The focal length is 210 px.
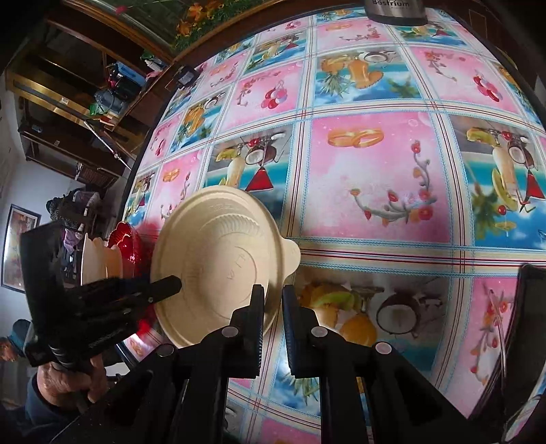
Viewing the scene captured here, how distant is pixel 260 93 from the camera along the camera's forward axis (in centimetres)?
25.7

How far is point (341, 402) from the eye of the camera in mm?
42

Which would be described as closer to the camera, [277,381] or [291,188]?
[277,381]

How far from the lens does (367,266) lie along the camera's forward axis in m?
0.142

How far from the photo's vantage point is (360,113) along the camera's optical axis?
0.170m

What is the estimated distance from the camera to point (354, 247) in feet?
0.494

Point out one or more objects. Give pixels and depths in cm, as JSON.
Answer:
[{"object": "bowl", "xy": [218, 263], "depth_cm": 19.8}]

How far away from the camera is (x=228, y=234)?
0.195 meters

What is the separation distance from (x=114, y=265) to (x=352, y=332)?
0.976 feet

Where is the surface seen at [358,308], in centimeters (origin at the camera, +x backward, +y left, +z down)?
(-13.7, -6.5, 5.3)

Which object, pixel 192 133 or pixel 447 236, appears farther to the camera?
pixel 192 133

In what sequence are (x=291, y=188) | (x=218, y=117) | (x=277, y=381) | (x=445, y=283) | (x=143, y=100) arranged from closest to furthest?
1. (x=445, y=283)
2. (x=277, y=381)
3. (x=291, y=188)
4. (x=218, y=117)
5. (x=143, y=100)

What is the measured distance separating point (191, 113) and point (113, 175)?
152.33 inches

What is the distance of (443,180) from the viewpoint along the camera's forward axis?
0.395 feet

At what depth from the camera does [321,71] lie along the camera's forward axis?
0.211 metres

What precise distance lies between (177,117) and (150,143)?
117mm

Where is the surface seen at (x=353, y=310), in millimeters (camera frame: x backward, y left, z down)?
(-139, -62, 55)

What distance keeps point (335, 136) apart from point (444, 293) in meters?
0.166
